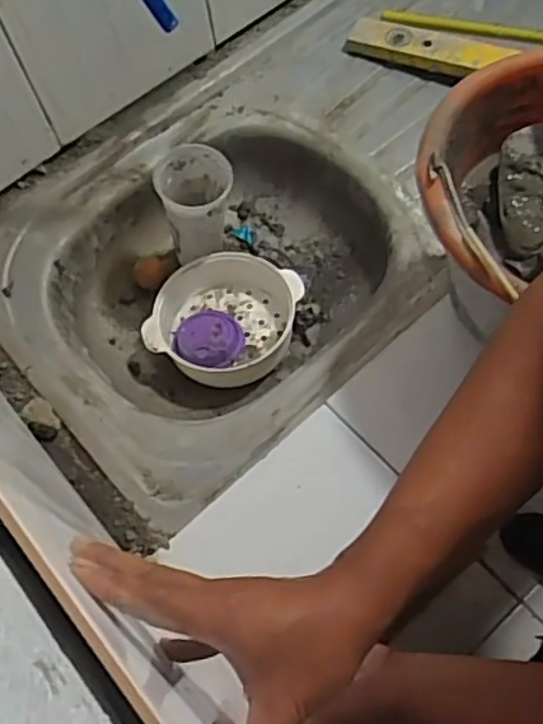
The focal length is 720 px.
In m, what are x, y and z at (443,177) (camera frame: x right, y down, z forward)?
(0.143, -0.154, 0.596)

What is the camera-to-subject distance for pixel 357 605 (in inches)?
14.20

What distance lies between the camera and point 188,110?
3.146ft

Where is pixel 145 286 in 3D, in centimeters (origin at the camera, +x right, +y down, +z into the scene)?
(-16.5, -9.9, 95.9)

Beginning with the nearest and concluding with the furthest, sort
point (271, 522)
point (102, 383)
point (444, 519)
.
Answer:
point (444, 519) → point (271, 522) → point (102, 383)

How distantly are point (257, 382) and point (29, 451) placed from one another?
10.95 inches

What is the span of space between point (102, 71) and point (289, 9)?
1.002 feet

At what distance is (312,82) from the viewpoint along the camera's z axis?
97.3 centimetres

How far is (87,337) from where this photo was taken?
0.914 meters

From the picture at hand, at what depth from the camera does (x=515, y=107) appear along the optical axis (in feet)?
2.276

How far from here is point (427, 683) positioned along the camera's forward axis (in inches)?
19.78

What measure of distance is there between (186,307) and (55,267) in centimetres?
17.2

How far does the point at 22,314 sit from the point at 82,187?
0.186m

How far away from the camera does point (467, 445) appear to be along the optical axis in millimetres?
390

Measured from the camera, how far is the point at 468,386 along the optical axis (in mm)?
415

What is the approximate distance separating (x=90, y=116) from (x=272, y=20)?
0.304m

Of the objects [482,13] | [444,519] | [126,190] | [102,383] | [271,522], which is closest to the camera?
[444,519]

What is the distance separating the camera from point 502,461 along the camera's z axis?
388mm

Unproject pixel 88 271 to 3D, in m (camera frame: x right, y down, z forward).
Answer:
(-0.233, -0.115, 0.932)

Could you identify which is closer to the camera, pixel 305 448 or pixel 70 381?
pixel 305 448

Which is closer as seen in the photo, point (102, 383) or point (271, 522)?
point (271, 522)

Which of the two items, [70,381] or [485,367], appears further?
[70,381]

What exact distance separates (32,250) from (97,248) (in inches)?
3.28
